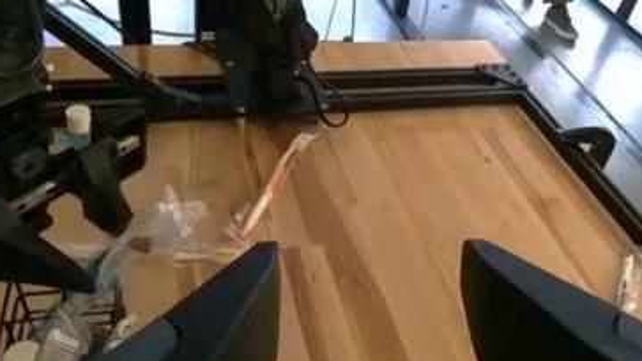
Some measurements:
Would point (632, 11) be farther from the viewpoint than point (200, 7)? Answer yes or no.
yes
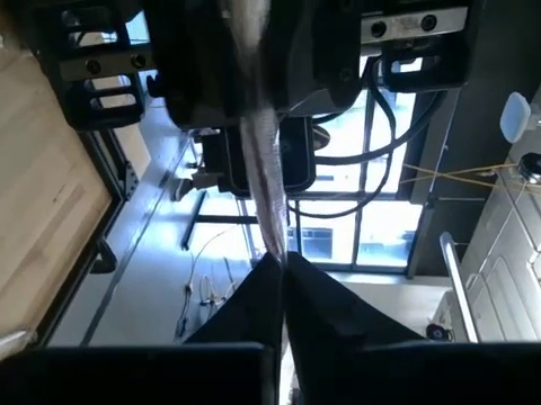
Would point (446, 123) be farther from the viewpoint than point (371, 27)? Answer yes or no.
yes
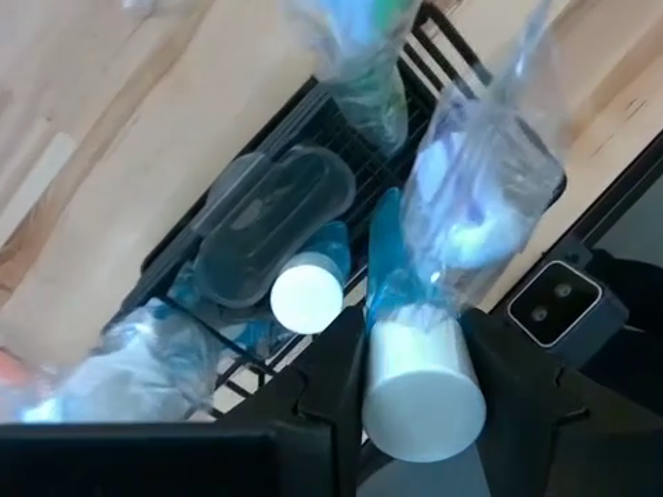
Would point (243, 173) be farther from the viewpoint than point (180, 214)? Answer yes or no.
no
